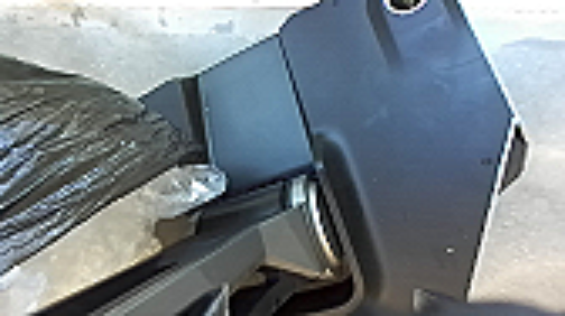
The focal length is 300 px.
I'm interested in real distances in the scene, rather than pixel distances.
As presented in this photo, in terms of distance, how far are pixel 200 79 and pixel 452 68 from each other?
0.419m

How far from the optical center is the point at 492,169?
35.2 cm

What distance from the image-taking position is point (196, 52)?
2.711 ft

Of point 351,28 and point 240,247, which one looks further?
point 351,28

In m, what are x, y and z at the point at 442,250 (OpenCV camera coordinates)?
(0.192, 0.111, 0.364)

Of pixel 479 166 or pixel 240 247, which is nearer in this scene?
pixel 240 247

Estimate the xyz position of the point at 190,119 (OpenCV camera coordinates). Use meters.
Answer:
(-0.168, -0.070, 0.555)

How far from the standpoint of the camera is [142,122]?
0.301 m

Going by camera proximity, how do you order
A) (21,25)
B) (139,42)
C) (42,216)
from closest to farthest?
1. (42,216)
2. (139,42)
3. (21,25)

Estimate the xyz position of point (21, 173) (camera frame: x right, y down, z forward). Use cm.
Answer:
(-19.4, 1.1, 22.7)

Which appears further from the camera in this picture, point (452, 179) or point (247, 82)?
point (247, 82)

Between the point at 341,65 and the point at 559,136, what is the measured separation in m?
0.442

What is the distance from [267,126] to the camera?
1.662 ft

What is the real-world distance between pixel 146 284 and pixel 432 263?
325mm

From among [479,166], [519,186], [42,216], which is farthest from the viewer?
[519,186]

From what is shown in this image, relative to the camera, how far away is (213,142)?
555 mm

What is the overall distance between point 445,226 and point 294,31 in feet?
1.127

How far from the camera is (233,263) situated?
0.786 feet

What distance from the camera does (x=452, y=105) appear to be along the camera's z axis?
14.68 inches

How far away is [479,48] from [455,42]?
0.090ft

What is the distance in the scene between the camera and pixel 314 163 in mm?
433

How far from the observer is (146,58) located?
0.889m

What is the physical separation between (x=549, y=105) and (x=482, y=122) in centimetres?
31.9
